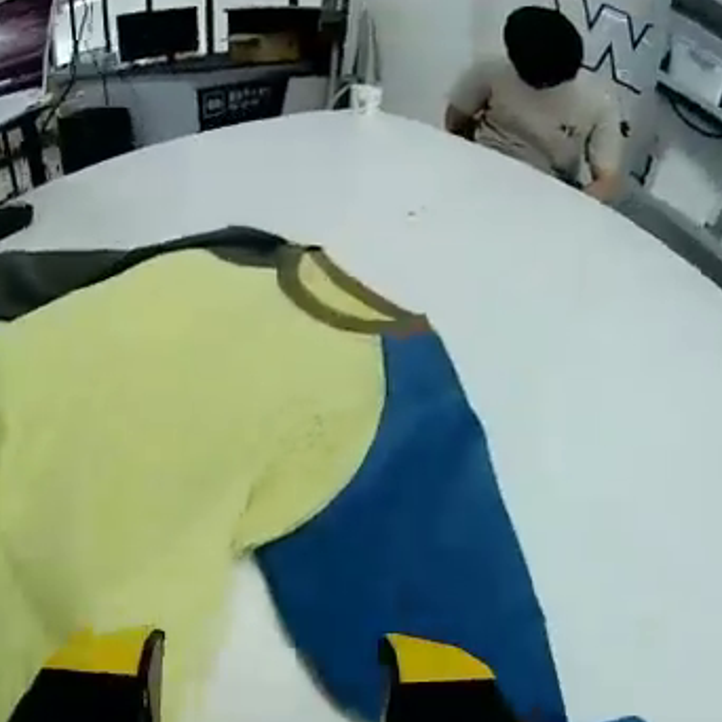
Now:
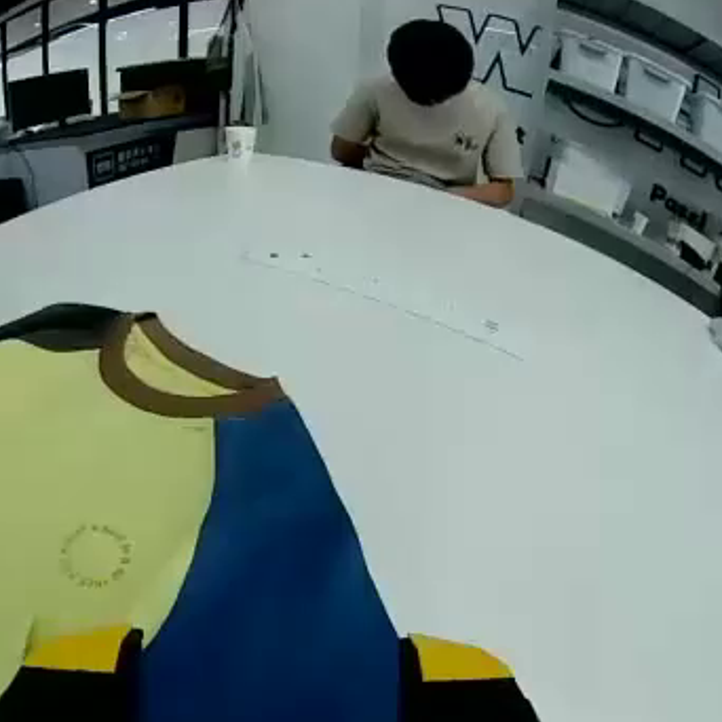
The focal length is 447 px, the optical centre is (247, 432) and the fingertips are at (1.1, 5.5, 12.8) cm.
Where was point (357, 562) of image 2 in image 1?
[485, 460]
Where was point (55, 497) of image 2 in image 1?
[254, 379]
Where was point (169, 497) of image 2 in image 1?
[349, 391]
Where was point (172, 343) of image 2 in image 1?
[338, 272]
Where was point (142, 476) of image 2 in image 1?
[327, 371]
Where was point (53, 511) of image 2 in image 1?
[250, 393]
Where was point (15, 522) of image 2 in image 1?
[218, 396]
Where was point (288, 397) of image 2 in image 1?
[434, 331]
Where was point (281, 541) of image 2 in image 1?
[436, 434]
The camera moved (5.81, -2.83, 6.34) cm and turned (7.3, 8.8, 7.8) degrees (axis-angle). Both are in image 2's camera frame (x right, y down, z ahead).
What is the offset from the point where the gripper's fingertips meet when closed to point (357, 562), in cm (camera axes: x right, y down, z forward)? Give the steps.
In image 1: (485, 460)
Lens distortion: too large to triangulate
Depth: about 18.9 cm
Right of the camera: about 4.9 cm
Down from the camera: about 5.8 cm
Offset = (right, down, depth) - fingertips = (4.9, 5.8, 18.9) - (1.1, 5.5, 12.8) = (3.8, 0.3, 6.1) cm
Between the fingers? no
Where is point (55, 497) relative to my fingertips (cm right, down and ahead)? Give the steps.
In image 1: (254, 379)
Lens distortion: too large to triangulate
Depth: about 21.3 cm
Right of the camera: about -9.9 cm
Down from the camera: about 3.3 cm
Offset = (right, down, depth) - fingertips = (-9.9, 3.3, 21.3) - (1.1, 5.5, 12.8) = (-11.0, -2.2, 8.5) cm
Between the fingers? no
